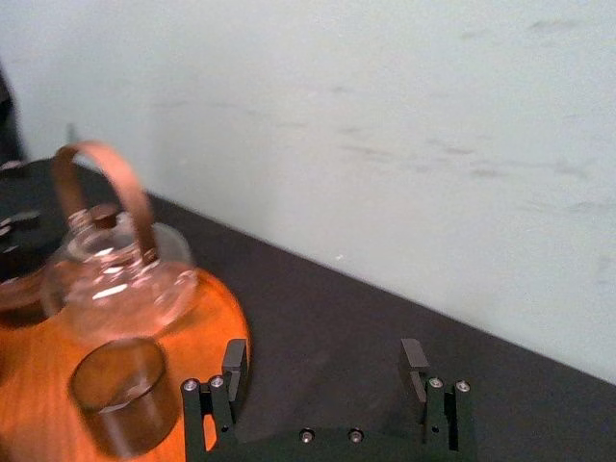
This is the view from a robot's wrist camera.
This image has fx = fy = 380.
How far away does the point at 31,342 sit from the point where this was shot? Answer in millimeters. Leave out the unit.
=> 376
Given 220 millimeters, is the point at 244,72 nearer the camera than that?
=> Nope
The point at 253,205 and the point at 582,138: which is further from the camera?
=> point at 253,205
